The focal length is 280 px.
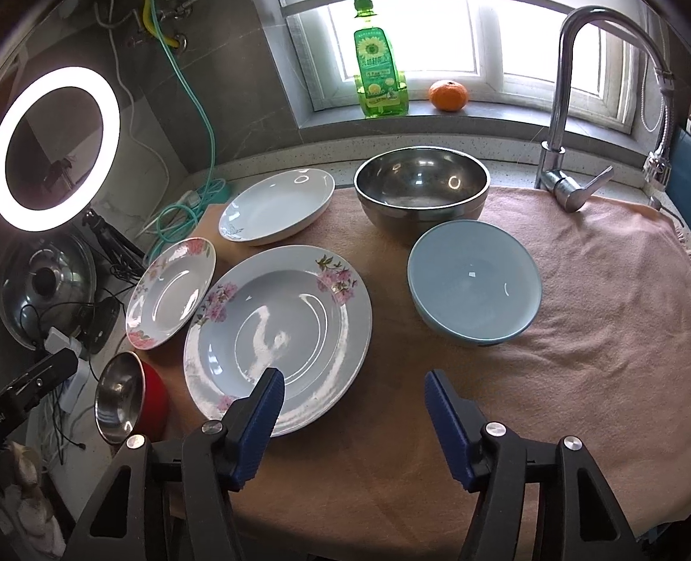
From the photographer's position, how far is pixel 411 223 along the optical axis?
246 millimetres

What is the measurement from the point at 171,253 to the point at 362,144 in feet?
1.298

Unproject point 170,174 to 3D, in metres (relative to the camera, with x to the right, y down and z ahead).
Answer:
(-0.452, -0.283, 0.584)

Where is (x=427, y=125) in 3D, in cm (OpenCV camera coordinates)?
(15.0, -29.1, 44.9)

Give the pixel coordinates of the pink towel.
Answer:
(600,311)

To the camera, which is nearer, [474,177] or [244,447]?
[244,447]

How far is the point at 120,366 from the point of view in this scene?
0.243 m

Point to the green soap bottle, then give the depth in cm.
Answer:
(378, 64), 36.9 cm

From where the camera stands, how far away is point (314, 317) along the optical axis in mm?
267

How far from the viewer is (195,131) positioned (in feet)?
1.754

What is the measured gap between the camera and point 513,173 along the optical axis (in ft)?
1.363

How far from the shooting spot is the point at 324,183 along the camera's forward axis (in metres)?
0.397

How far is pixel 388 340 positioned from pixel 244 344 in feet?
0.480

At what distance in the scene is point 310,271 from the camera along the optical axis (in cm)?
28.7

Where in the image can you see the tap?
(559, 110)

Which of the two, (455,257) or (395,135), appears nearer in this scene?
(455,257)

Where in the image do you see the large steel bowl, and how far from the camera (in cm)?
[421, 190], 30.7 cm

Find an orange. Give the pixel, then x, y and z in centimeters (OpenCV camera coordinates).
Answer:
(448,96), at (18.0, -33.6, 39.8)

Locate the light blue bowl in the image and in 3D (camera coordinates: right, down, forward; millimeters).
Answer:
(474,281), at (110, 0, 222)

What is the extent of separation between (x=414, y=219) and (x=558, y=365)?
187 millimetres

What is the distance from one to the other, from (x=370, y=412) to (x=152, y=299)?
0.356m

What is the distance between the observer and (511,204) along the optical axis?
1.044ft

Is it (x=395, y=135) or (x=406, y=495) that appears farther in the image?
(x=395, y=135)
